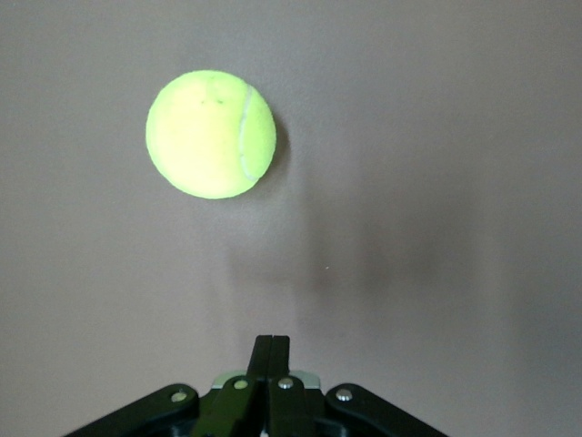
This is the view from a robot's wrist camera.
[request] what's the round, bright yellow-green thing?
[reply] a tennis ball
[request] How far back is point x=317, y=104 relative to the ball @ x=210, y=134, as seen by the camera? Tell me briefly.
[reply] Depth-wise, point x=317, y=104 exceeds the ball @ x=210, y=134 by 5.0 cm.
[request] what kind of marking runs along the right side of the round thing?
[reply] it has a pale, curved seam line.
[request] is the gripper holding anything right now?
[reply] no, its jaws are closed with nothing between them.
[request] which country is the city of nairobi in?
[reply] nairobi is in kenya.
[request] Out of point x=11, y=141 and point x=273, y=423, which is closer in? Use a full sentence.
[reply] Point x=11, y=141 and point x=273, y=423 differ in depth, and the closer of them is point x=273, y=423.
